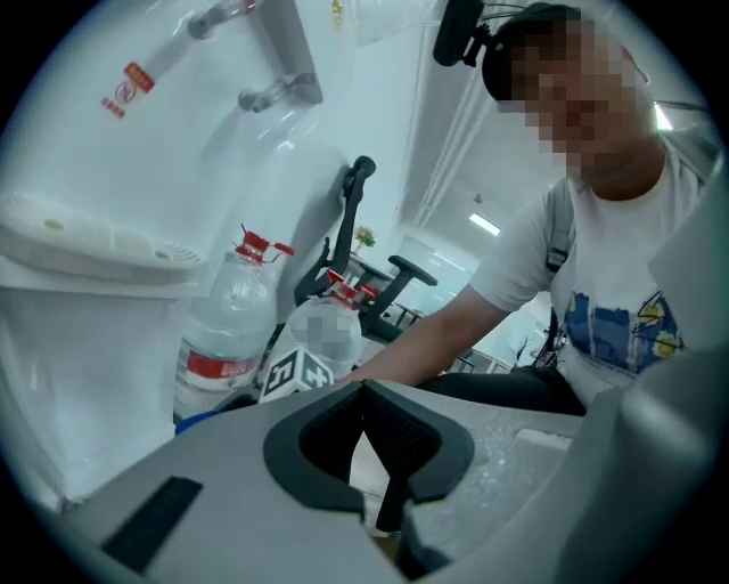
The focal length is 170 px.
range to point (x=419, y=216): 3.86 m.
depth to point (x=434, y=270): 4.13 m.
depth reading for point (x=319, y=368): 0.20 m.
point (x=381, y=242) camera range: 3.04 m.
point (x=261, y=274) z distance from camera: 0.35 m.
